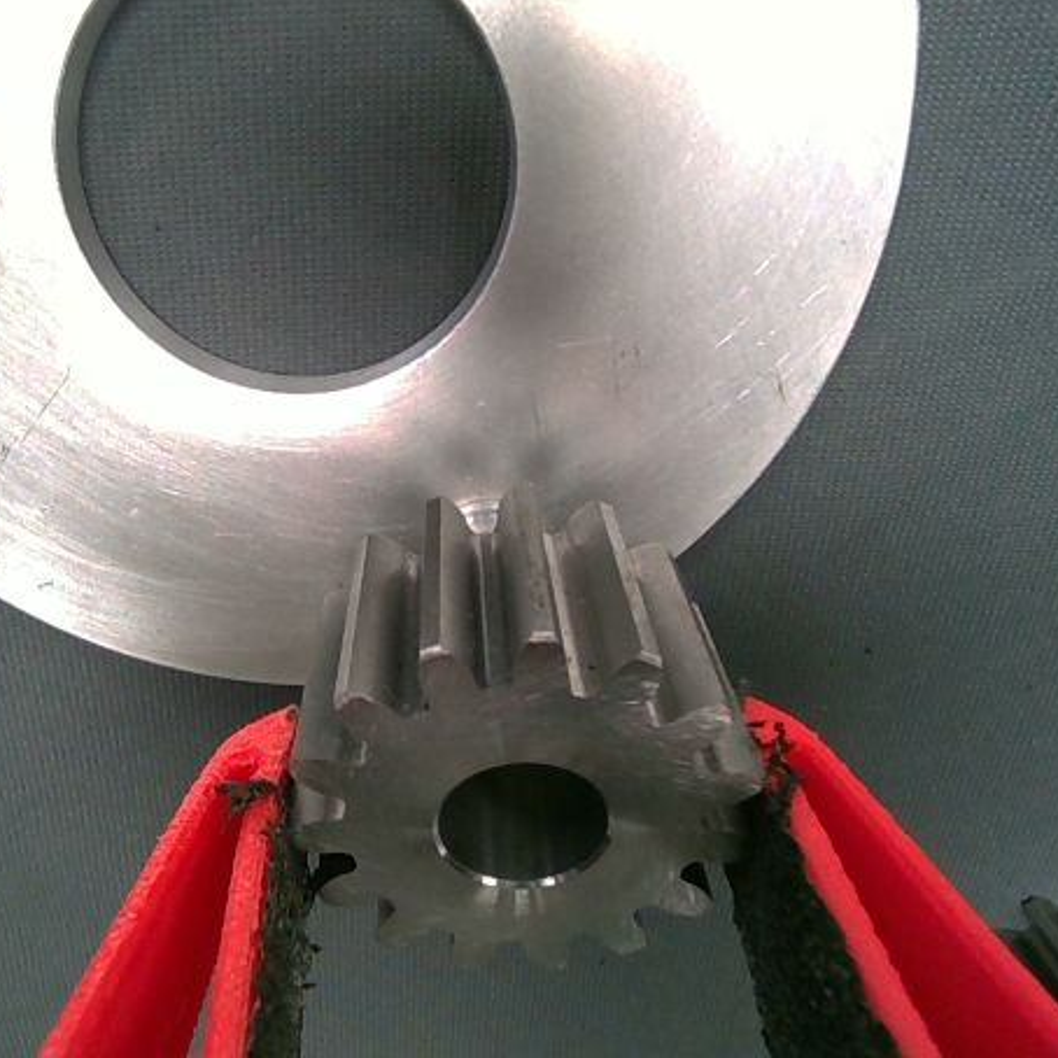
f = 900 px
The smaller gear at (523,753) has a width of 4.0 centimetres.
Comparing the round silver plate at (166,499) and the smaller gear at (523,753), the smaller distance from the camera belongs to the smaller gear.
